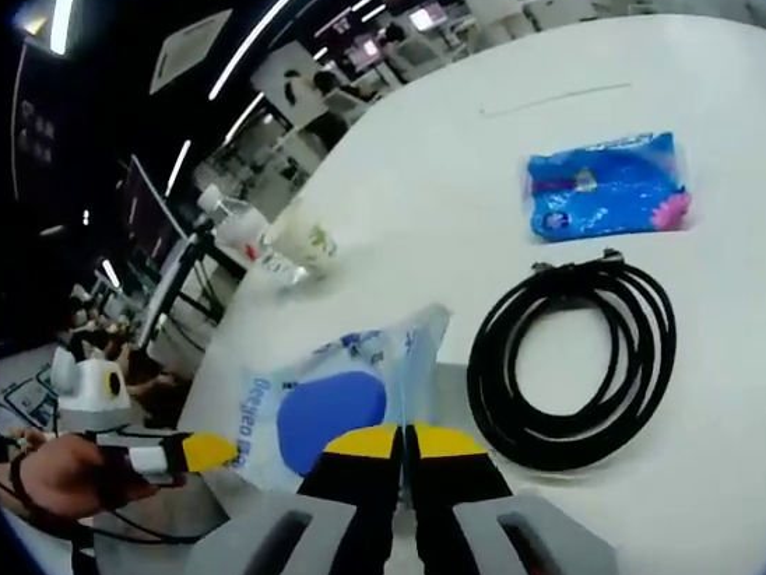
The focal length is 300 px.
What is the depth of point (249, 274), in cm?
57.4
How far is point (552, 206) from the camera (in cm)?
19.6
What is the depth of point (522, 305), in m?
0.159
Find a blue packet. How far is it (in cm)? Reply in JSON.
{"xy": [612, 186], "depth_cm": 16.7}
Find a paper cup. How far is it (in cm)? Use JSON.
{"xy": [295, 235], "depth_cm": 30.3}
